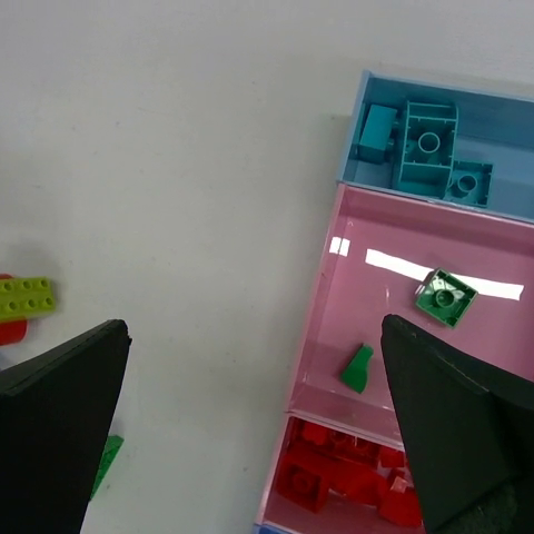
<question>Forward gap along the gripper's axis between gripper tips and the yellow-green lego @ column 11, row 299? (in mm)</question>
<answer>126</answer>
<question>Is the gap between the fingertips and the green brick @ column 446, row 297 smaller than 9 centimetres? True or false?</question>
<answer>false</answer>
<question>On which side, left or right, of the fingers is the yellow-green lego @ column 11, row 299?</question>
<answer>left</answer>
